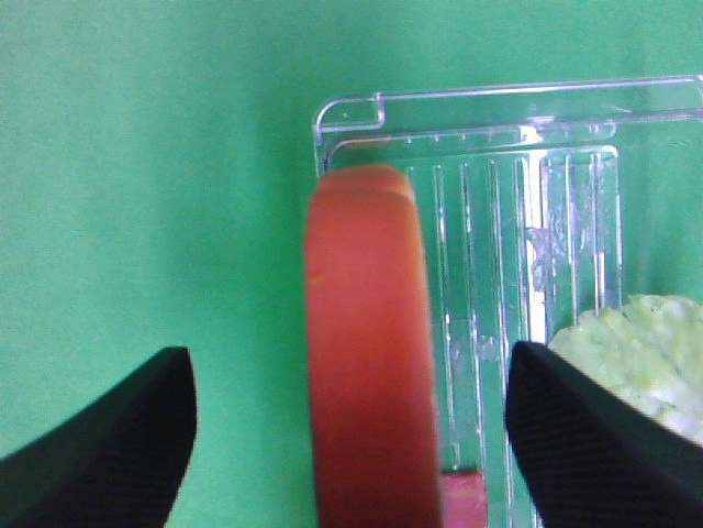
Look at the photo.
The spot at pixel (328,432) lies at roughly 0.086 meters from the camera.
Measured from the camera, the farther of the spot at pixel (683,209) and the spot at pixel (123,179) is the spot at pixel (683,209).
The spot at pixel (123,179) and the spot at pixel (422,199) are 0.113 meters apart.
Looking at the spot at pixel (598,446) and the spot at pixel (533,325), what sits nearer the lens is the spot at pixel (598,446).
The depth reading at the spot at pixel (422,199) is 0.215 meters.
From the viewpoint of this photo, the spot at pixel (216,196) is 0.203 meters away.
